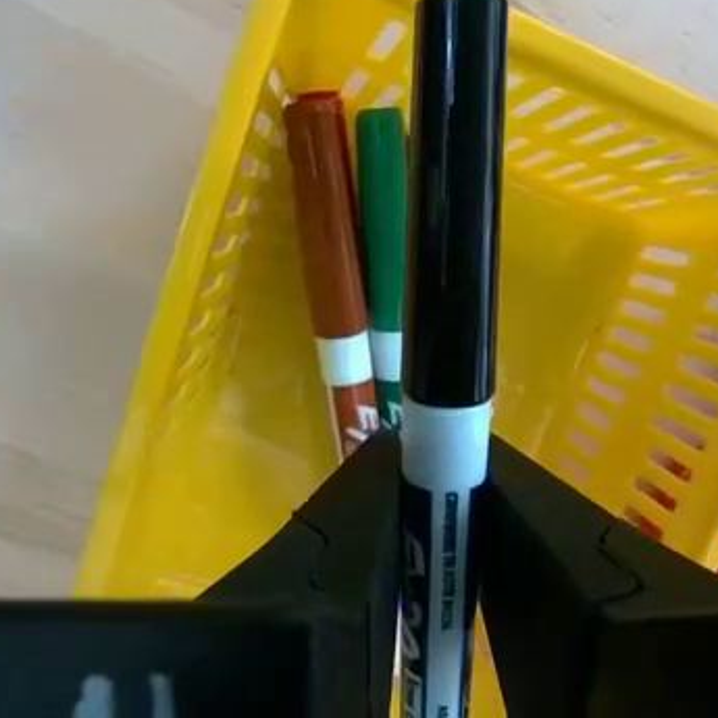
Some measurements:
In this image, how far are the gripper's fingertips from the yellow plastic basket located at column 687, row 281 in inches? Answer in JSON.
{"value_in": 3.2}
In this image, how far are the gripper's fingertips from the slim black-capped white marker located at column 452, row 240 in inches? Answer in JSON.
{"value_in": 2.0}
